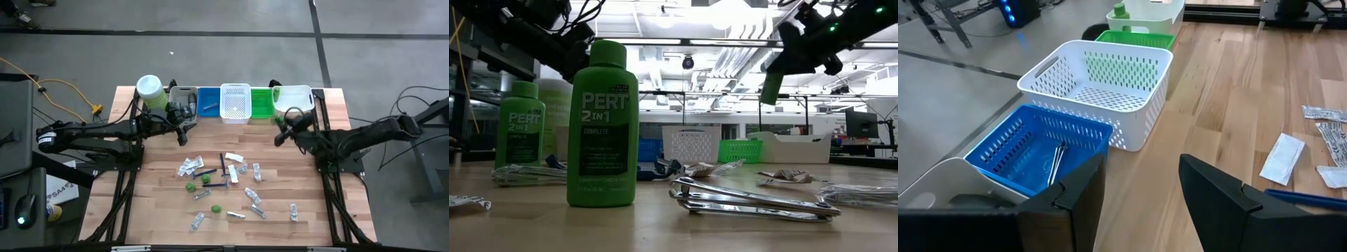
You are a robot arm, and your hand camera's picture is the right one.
Q: Identify whether the end effector should move up or down in the wrist image to point at the green bottle at [1119, 10].
A: Up.
Q: Operator question: is the green bottle at [1119, 10] on the right of the gripper?
A: No.
Q: Would the hand remain short of the green bottle at [1119, 10] following a 70 centimetres forward move along its axis?
A: No.
